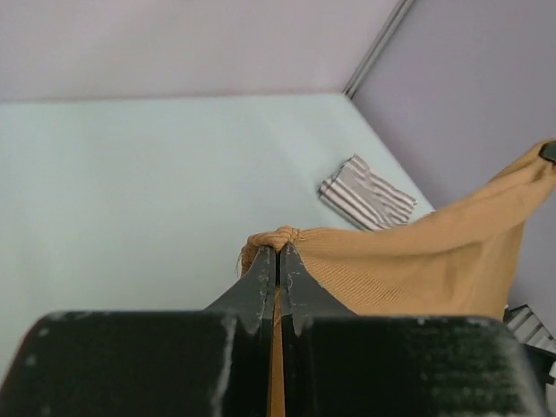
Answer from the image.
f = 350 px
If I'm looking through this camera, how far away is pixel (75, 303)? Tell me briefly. Looks like 43.9 cm.
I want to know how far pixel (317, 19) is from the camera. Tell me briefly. I'd say 73.1 cm.
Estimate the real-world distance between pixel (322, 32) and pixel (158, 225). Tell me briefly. Around 56.3 cm.
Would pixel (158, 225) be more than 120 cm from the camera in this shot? no
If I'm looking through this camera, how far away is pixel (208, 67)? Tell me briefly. 70.0 cm, roughly.
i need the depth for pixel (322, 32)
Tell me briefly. Maybe 77.3 cm.
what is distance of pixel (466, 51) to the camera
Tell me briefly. 75.9 cm from the camera.
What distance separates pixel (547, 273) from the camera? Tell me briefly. 73.3 cm from the camera.
